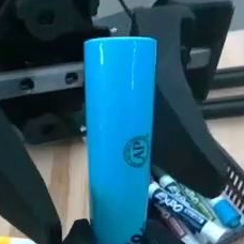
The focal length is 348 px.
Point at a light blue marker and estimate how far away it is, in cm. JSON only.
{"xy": [121, 182], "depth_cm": 9.1}
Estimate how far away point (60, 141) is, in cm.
49.7
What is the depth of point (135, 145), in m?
0.089
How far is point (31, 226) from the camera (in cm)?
8.8
